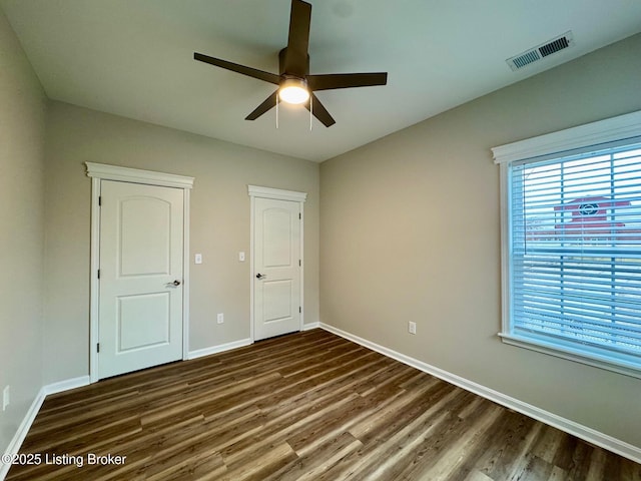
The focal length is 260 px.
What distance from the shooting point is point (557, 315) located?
2.04 meters

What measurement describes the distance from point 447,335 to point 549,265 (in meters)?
1.10

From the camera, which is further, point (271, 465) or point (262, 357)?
point (262, 357)

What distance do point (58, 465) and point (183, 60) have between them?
284cm

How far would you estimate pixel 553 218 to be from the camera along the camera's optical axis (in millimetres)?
2049

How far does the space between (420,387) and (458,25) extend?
9.53 feet

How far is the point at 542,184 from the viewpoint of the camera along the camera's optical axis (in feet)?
6.88

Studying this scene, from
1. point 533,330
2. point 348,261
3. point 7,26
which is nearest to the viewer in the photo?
point 7,26

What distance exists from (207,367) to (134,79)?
2.87 m

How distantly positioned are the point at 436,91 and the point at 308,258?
110 inches

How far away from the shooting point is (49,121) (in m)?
2.46

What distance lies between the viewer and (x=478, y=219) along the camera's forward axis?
2432 millimetres

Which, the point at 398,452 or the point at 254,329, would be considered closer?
the point at 398,452

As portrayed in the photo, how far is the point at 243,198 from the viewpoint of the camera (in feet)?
11.7

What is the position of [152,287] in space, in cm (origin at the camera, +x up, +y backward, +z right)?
(-52, -292, -187)

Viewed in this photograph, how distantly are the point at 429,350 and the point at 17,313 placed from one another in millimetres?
3464

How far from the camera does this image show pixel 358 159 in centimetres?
367

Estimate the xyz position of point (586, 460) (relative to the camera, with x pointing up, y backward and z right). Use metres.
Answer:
(-1.40, -1.67, 1.70)

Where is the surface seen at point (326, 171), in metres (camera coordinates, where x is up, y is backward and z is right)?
(1.11, -4.24, 0.09)

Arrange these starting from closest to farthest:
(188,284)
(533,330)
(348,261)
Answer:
(533,330), (188,284), (348,261)

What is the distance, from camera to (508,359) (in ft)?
7.34

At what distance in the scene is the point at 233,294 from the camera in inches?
137
